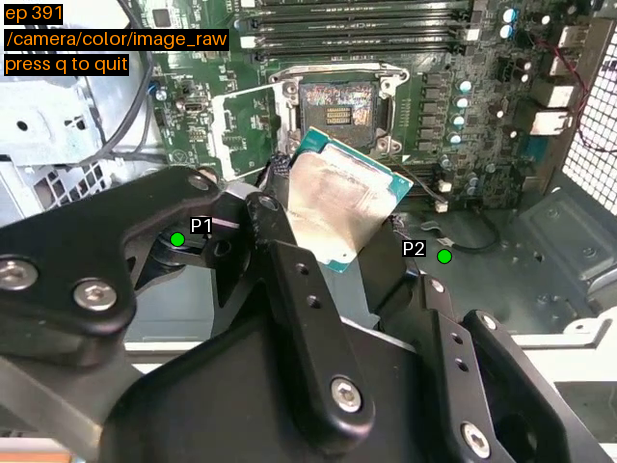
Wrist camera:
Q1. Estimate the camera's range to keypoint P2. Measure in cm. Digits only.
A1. 30.1

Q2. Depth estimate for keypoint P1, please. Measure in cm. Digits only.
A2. 10.0

